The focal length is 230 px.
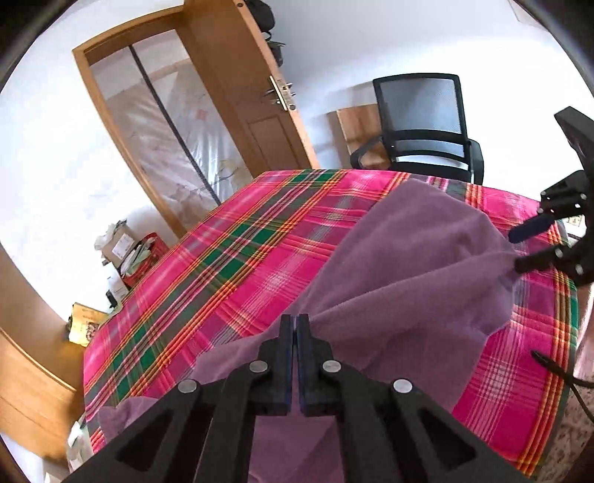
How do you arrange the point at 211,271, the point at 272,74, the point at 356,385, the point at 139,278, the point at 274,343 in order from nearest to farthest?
1. the point at 356,385
2. the point at 274,343
3. the point at 211,271
4. the point at 272,74
5. the point at 139,278

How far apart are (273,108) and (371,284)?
103.3 cm

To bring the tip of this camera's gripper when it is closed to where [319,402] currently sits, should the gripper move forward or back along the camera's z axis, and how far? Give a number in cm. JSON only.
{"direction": "back", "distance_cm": 6.8}

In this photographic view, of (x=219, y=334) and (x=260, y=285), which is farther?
(x=260, y=285)

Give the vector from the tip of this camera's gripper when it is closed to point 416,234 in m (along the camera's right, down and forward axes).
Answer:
(0.102, -0.056, 0.041)

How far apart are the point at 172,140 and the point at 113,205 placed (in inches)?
26.82

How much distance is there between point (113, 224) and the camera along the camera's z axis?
3.174 feet

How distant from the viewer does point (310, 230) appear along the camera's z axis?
1.147 feet

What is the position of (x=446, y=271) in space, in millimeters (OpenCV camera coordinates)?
(110, 8, 138)

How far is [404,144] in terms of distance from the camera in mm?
953

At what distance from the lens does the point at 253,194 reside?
55.6cm

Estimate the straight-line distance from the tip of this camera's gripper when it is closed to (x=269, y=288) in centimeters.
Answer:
16.5

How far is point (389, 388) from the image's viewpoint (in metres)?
0.063

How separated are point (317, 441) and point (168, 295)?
36.9cm

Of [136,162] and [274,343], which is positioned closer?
[274,343]

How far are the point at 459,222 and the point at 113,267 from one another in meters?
1.337

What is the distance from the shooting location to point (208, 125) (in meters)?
1.470

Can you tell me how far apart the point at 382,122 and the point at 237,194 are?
0.795 metres

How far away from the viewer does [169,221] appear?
1.237 meters

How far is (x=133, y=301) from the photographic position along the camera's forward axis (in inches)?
16.78

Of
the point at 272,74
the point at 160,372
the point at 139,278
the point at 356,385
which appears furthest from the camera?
the point at 139,278

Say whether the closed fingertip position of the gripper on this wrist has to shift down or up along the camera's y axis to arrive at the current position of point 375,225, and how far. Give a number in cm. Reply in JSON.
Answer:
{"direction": "up", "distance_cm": 6.6}

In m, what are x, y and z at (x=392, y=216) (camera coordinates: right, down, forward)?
(0.088, -0.040, 0.189)

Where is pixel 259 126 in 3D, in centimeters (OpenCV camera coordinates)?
(-20.8, -79.1, 116.9)

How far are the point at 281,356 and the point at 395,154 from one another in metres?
1.238

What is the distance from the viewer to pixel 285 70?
104.3 centimetres

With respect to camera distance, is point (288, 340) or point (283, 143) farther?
point (283, 143)
